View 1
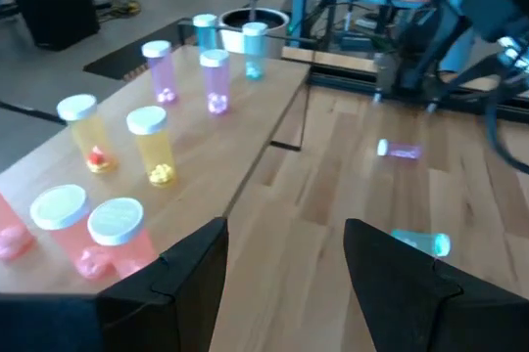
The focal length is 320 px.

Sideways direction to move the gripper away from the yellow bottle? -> right
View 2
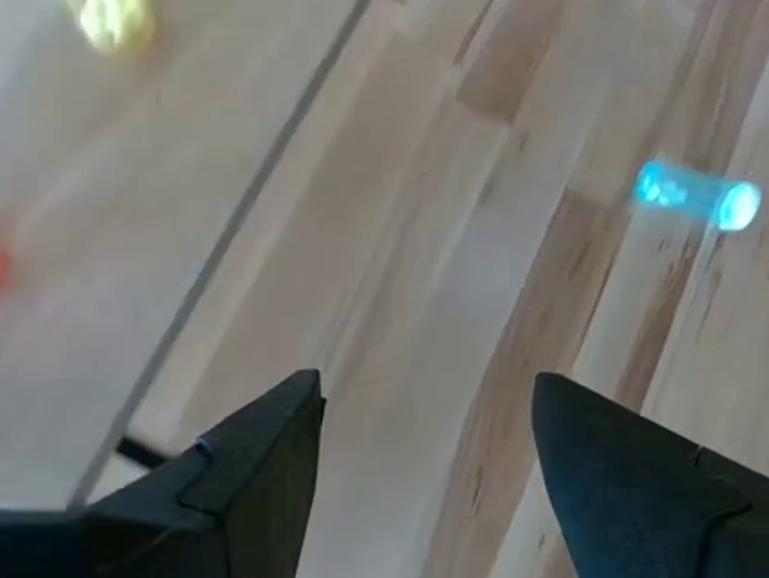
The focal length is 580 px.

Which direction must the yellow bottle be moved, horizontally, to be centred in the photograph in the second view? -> right
